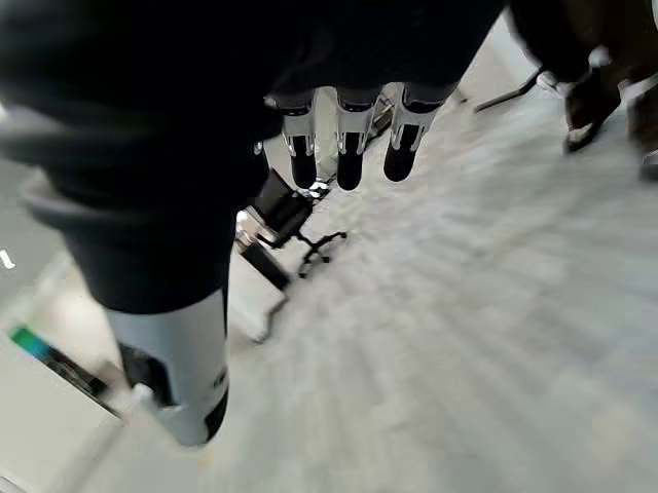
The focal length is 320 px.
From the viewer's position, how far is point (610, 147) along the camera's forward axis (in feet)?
3.720

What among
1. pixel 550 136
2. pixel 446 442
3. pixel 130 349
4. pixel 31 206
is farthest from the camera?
pixel 550 136

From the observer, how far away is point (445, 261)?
127.7 centimetres

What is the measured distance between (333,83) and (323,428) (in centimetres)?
111.0

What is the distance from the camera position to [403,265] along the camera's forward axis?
1466 millimetres

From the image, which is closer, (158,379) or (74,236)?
(74,236)

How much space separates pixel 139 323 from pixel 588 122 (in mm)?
1747

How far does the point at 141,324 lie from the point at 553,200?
1.389 meters

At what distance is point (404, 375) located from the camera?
97.6 cm

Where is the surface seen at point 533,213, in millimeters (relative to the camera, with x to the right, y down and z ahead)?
(782, -173, 1146)

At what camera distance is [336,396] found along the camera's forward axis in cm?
109.6

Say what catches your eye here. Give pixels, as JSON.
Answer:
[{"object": "grey floor", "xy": [463, 340]}]

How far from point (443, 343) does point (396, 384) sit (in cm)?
18.7

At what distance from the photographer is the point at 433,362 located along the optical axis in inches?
37.24

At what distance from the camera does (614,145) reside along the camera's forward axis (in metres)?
1.126

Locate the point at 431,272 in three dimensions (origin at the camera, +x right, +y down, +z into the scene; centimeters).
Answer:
(47.3, 4.2, 128.1)

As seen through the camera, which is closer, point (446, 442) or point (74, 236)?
point (74, 236)

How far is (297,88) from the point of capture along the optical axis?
0.253ft
